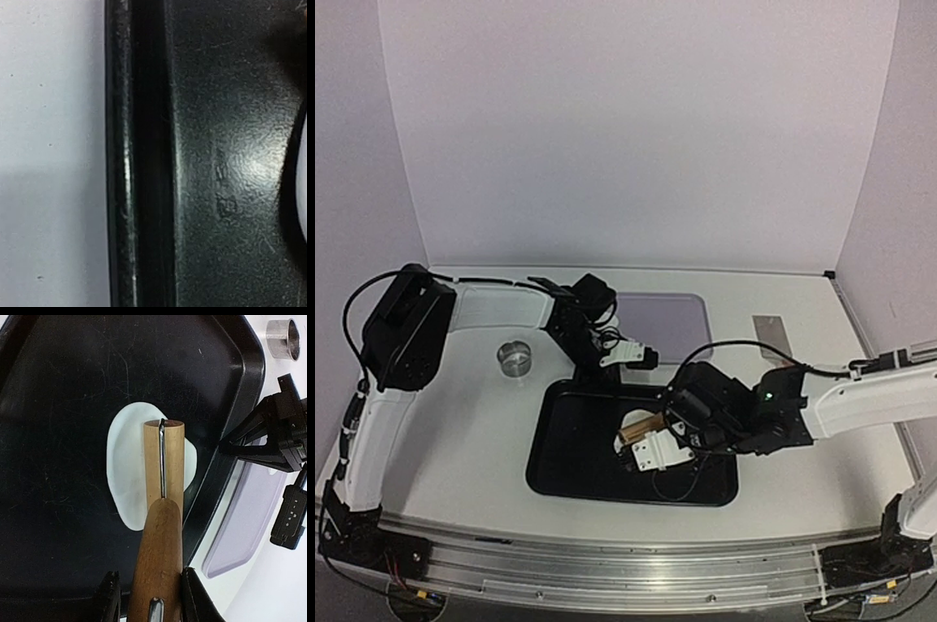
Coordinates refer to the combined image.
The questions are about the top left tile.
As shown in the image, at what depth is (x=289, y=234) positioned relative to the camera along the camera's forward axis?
93 mm

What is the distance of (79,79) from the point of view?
110 mm

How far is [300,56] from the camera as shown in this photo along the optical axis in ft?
0.324

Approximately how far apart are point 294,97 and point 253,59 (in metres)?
0.016

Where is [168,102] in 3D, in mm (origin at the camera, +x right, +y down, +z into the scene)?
(4, -14, 101)

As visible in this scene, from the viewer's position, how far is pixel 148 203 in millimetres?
83

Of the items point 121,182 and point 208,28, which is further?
point 208,28

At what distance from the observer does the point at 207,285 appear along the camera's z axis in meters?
0.094

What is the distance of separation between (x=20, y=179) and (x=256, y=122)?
7.1 centimetres

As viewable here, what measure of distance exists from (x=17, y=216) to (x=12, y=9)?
0.232 ft

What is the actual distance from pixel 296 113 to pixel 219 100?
22 mm

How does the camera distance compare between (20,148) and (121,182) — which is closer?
(121,182)

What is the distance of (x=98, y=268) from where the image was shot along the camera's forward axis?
102 mm

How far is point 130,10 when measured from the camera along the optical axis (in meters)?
0.084

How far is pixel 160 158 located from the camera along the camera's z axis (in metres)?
0.093

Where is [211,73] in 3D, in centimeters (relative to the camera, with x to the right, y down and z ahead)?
(1.6, -2.3, 10.1)

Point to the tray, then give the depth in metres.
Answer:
(132,147), 0.079 metres

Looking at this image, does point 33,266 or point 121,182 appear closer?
point 121,182
